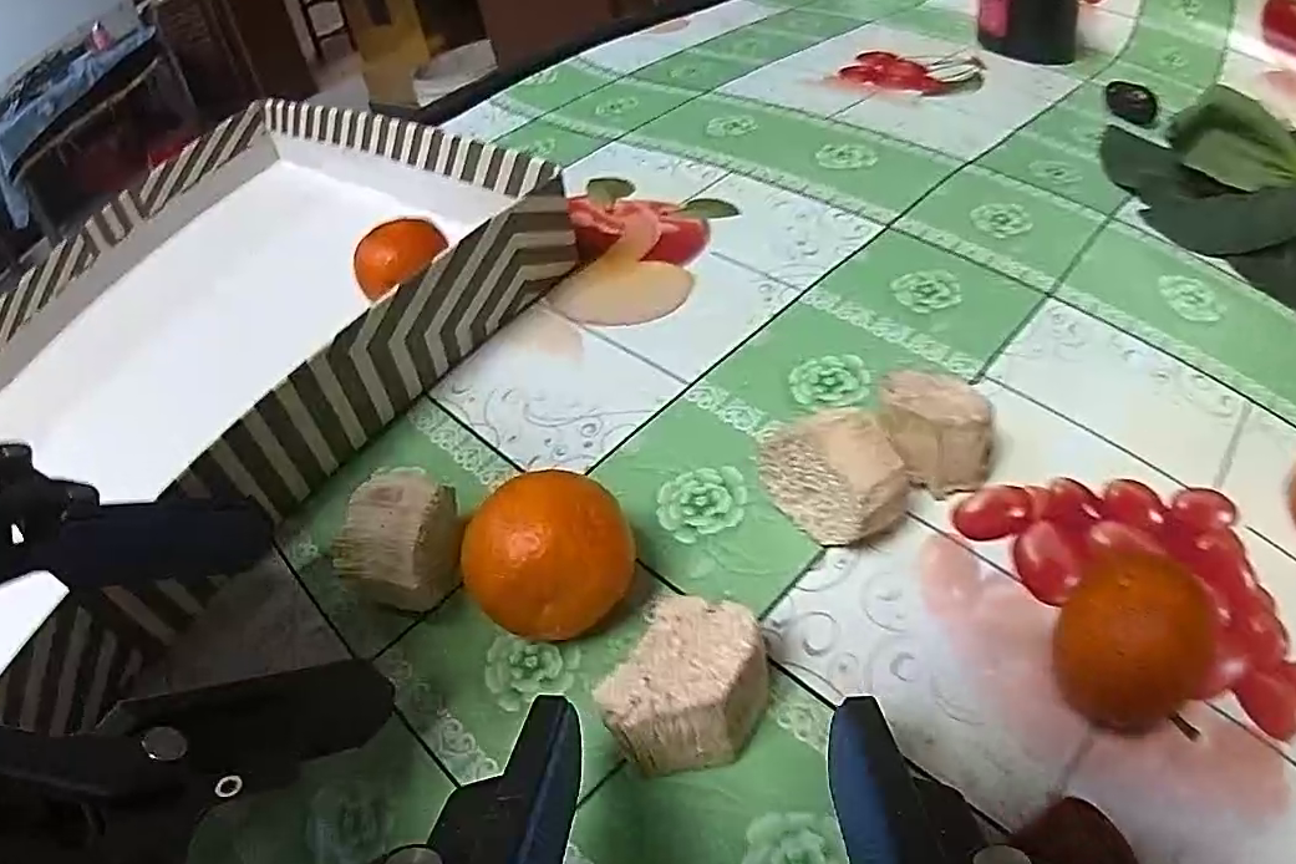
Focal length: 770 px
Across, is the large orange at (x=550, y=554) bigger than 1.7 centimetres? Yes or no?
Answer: yes
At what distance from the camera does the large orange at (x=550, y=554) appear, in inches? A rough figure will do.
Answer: about 5 inches
